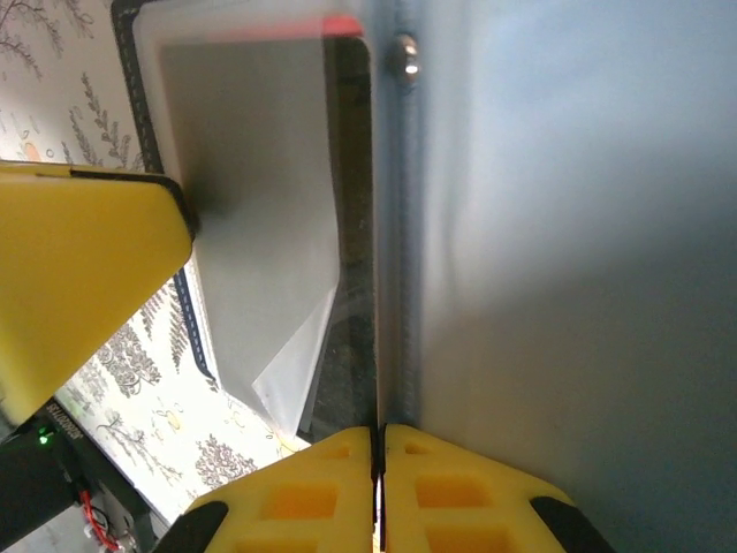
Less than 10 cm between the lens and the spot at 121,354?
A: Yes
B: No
B
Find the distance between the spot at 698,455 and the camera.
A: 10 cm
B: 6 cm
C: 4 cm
B
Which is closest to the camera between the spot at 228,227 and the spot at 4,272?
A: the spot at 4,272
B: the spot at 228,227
A
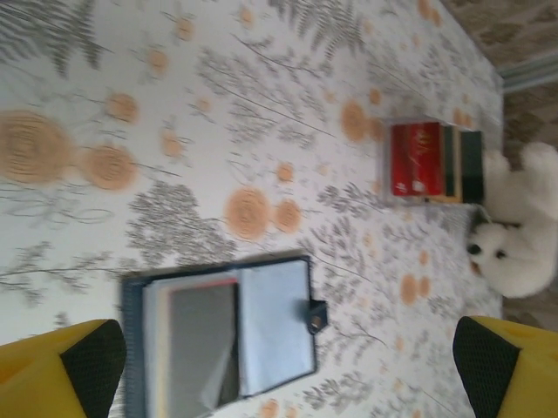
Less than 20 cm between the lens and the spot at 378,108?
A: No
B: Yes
A
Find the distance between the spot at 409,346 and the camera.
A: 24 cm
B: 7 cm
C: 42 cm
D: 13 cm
C
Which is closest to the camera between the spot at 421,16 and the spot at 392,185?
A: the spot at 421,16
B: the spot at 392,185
B
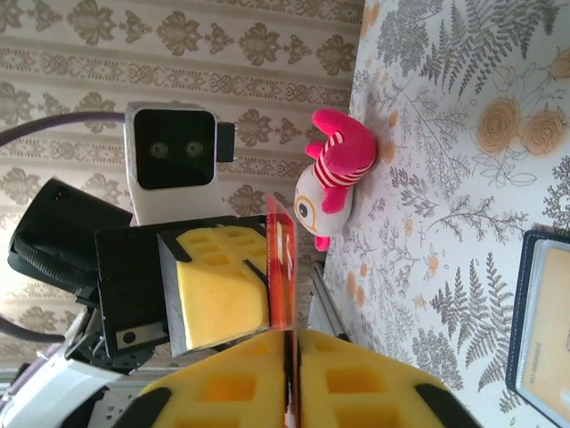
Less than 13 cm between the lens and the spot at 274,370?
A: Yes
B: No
A
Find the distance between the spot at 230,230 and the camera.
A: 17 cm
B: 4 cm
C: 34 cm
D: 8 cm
A
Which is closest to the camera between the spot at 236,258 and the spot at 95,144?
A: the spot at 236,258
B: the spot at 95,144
A
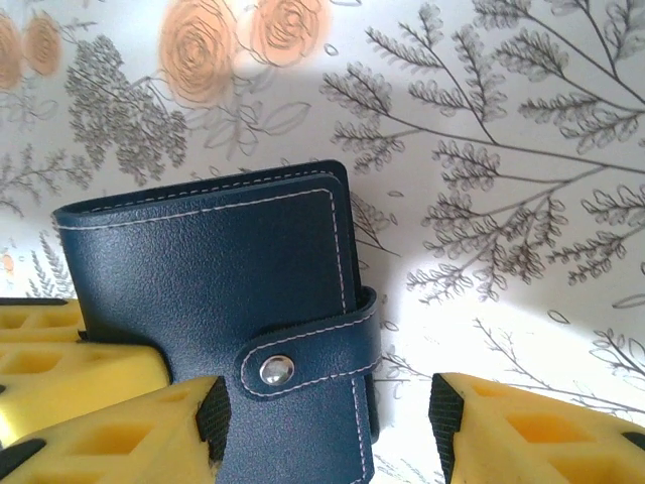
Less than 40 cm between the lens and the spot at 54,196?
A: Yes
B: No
A
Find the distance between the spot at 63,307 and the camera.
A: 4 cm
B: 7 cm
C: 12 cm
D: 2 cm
C
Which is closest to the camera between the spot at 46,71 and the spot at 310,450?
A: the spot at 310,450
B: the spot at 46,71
A
